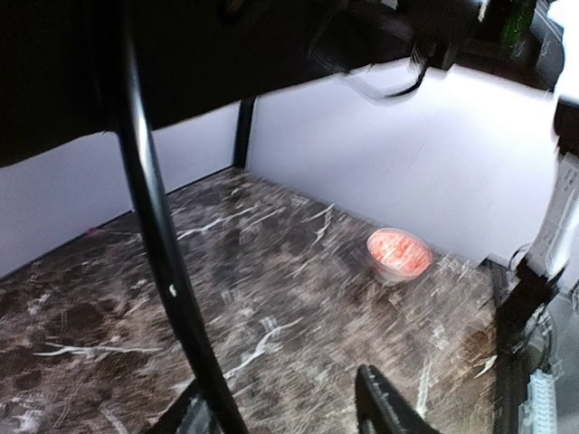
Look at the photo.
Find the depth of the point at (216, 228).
0.580 m
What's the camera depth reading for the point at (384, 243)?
0.550 m
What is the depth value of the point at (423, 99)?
0.600 m
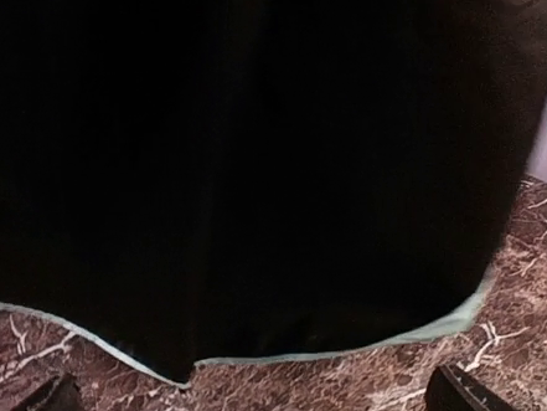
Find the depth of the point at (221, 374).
0.387 m
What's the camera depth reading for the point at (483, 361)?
0.372 m
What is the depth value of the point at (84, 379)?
0.376 m
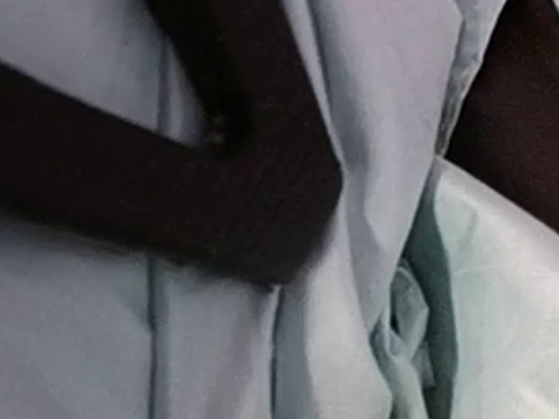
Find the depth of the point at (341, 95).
0.074 m
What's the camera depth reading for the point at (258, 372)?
0.072 m
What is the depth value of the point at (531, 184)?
0.095 m
